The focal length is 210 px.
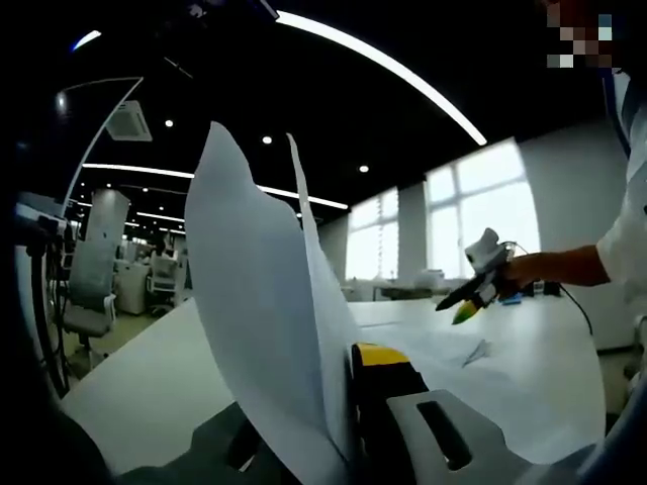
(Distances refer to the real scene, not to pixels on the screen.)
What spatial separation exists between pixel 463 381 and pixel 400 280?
3.46 m

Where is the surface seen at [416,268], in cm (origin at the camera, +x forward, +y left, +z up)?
(328.5, -116.8, -40.7)

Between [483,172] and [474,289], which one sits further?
[483,172]

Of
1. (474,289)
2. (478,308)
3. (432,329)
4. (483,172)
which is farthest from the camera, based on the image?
(483,172)

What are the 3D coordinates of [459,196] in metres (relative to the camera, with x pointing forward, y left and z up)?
(2.752, -1.703, 0.682)

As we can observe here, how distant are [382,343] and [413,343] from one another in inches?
2.64

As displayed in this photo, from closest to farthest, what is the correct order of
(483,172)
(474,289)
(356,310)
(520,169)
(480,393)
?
(480,393), (474,289), (356,310), (520,169), (483,172)

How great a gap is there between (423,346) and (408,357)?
79 millimetres

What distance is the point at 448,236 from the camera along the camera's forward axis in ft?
9.38

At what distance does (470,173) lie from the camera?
102.31 inches

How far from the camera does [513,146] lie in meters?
1.94

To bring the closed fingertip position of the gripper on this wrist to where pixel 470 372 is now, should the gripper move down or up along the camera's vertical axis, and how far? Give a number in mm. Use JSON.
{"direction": "down", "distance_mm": 129}

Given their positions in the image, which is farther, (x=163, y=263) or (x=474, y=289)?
(x=163, y=263)

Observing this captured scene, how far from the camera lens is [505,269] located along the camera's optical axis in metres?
0.33

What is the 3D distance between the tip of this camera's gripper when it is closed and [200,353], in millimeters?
257

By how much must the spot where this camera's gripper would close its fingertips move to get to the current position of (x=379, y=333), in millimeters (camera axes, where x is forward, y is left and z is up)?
(357, -90, -171)

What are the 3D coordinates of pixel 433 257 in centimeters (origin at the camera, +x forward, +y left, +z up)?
(304.9, -136.7, -21.6)

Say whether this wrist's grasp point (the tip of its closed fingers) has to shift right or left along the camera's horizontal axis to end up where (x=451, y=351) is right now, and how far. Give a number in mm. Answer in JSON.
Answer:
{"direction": "right", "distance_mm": 200}

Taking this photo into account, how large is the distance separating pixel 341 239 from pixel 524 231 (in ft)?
14.22

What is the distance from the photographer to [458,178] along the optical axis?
2.78 metres

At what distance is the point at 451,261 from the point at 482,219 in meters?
0.75

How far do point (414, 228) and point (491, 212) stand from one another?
1384 mm

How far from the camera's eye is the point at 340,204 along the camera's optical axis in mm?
5040

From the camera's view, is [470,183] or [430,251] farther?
[430,251]

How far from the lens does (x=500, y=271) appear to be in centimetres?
32.9

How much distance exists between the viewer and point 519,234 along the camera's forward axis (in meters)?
1.90

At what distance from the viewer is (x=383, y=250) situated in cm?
412.0
